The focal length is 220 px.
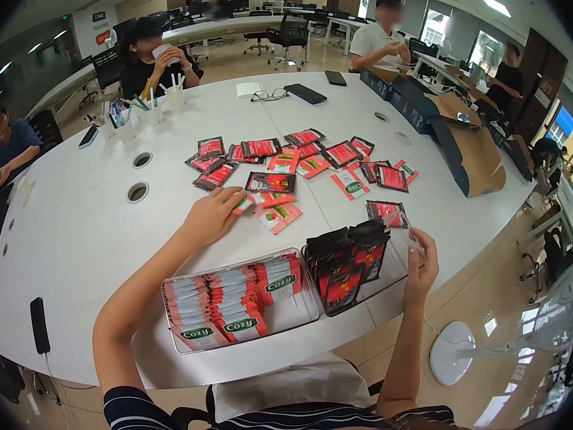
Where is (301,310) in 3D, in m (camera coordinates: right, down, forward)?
(0.024, 0.154, 0.334)

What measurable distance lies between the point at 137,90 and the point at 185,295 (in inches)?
47.22

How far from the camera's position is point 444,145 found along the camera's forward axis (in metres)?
0.563

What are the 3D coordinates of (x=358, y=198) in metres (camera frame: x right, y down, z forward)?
(0.159, -0.035, 0.465)

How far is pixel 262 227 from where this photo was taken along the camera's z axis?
1.351 ft

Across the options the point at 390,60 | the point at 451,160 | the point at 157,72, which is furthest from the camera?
the point at 390,60

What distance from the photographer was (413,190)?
497 mm

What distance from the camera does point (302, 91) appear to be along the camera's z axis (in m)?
0.719

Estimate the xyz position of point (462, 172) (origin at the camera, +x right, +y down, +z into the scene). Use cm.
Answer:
(54.0, -13.0, 50.4)

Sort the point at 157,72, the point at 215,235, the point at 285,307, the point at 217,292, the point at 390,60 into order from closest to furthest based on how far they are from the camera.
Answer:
the point at 217,292 → the point at 285,307 → the point at 215,235 → the point at 157,72 → the point at 390,60

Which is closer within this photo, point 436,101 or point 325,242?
point 325,242

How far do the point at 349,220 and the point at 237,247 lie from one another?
0.227 meters

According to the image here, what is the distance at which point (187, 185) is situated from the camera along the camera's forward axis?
0.452 meters

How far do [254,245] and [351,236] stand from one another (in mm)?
174

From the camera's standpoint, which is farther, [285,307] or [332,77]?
[332,77]

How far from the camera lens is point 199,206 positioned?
0.363 m

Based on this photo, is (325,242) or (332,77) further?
(332,77)

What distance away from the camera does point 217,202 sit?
1.204ft

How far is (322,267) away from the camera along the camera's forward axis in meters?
0.293

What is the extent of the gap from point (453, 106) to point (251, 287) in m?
1.096

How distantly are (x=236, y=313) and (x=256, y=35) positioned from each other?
4.443m

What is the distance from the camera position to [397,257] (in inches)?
15.39

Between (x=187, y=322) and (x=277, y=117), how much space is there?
1.910 ft
